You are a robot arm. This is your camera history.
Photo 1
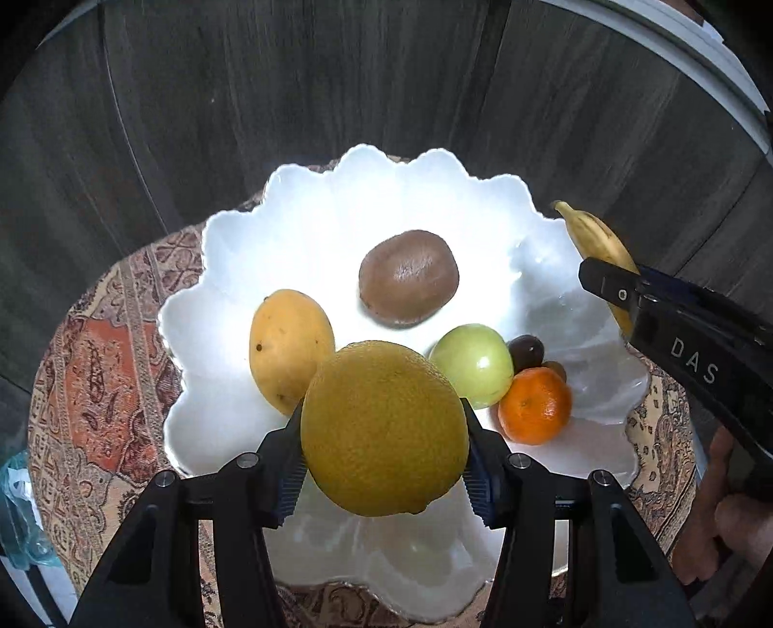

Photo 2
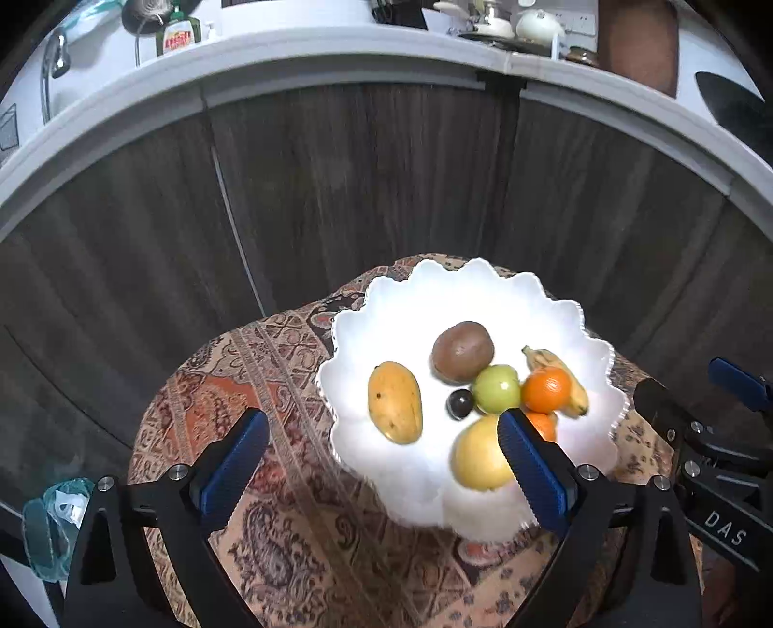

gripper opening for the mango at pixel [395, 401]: 2 in
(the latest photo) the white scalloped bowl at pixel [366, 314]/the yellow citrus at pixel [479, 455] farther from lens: The white scalloped bowl
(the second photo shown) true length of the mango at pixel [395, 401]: 3 in
